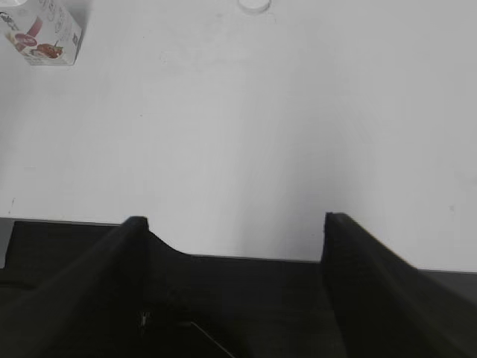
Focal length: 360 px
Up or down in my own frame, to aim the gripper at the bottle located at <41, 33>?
To aim directly at the bottle located at <41, 33>, the end effector must shift, in its own frame, up.
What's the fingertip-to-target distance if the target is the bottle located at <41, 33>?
The fingertips are 13.6 in from the bottle located at <41, 33>.
